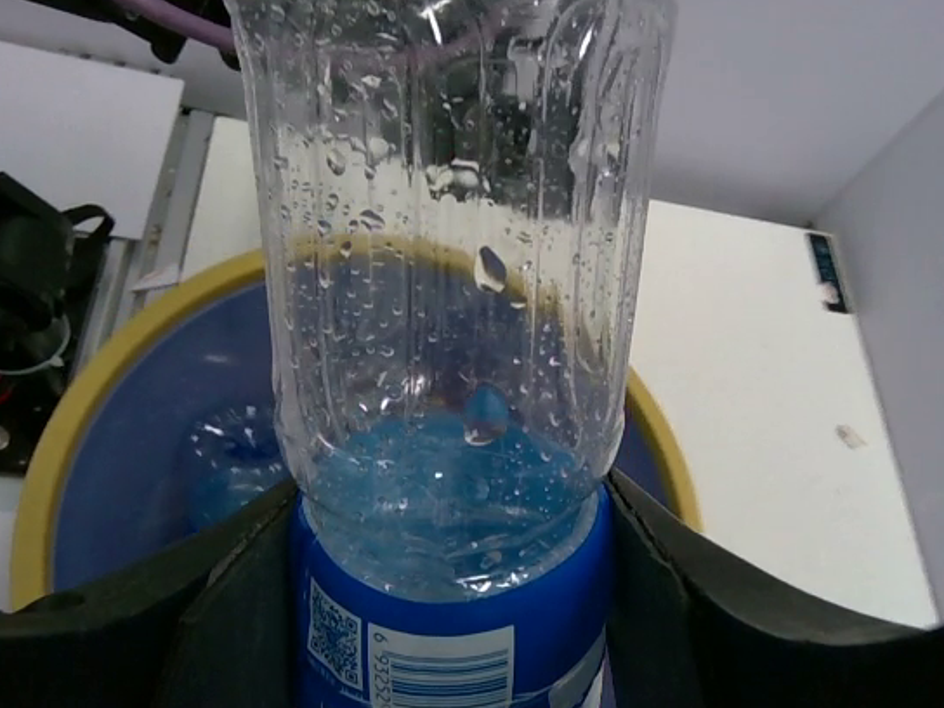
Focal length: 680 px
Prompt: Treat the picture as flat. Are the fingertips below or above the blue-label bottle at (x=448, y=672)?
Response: above

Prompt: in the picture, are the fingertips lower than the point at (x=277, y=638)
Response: no

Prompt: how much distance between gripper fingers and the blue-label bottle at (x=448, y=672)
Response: 2.1 inches

